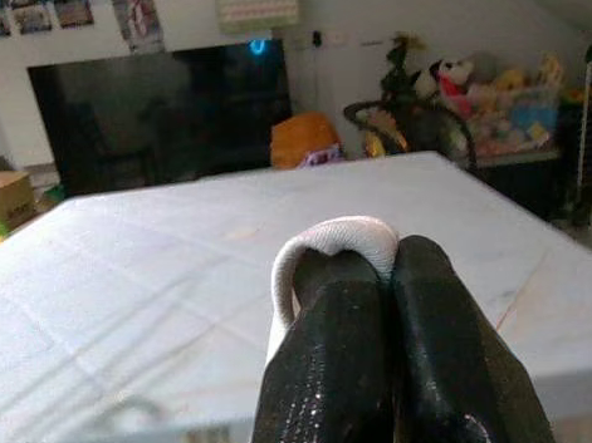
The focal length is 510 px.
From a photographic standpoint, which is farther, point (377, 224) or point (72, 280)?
point (72, 280)

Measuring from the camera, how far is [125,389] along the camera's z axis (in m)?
0.372

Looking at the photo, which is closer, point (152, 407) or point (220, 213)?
point (152, 407)

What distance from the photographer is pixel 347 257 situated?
8.6 centimetres

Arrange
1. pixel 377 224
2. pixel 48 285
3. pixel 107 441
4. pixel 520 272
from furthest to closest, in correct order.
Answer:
1. pixel 48 285
2. pixel 520 272
3. pixel 107 441
4. pixel 377 224

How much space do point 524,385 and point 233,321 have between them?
15.88 inches

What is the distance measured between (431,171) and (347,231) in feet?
2.817

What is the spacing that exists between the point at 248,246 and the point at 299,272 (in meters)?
0.554

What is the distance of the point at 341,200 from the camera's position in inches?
31.69

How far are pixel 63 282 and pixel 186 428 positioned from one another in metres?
0.335

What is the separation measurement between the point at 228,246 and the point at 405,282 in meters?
0.585

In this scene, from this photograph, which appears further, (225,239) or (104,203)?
(104,203)

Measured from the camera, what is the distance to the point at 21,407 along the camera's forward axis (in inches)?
14.56

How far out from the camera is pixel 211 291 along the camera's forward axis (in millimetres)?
517

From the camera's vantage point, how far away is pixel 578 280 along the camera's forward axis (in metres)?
0.444

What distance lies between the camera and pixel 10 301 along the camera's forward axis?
22.15 inches

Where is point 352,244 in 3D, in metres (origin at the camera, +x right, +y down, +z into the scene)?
(0.010, 0.004, 0.086)

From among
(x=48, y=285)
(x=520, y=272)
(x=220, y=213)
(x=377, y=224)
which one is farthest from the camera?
(x=220, y=213)

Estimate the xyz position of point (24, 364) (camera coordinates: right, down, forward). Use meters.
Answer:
(-0.220, 0.117, 0.429)

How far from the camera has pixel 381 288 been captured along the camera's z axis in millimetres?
80

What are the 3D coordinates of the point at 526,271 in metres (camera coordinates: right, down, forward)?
(0.220, 0.048, 0.473)

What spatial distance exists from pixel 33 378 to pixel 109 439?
0.377 feet

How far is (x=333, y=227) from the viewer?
3.48 inches
